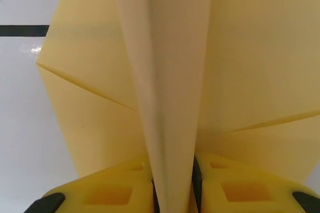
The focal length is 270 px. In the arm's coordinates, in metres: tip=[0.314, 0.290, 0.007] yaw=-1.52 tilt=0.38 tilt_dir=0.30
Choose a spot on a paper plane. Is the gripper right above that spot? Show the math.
Paper plane: pixel (272, 37)
Going straight down, the gripper lands at: (176, 165)
Gap right in the image ~ 0.031 m
Gap up in the image ~ 0.043 m
Image right, in the arm's axes = (cos(yaw), sin(yaw)) = (cos(-1.52), sin(-1.52)) = (0.051, -0.999)
Image up, in the arm's axes = (-sin(yaw), cos(yaw)) = (0.999, 0.051)
Move = gap right * image right + gap up * image up = 0.031 * (0.051, -0.999) + 0.043 * (0.999, 0.051) = (0.045, -0.029) m
Target = tip + move = (0.314, 0.290) + (0.045, -0.029) = (0.359, 0.261) m
Distance to move = sqrt(0.045**2 + (-0.029)**2) = 0.054 m
Lined up (within 0.02 m)? 0.054 >= 0.02, so no
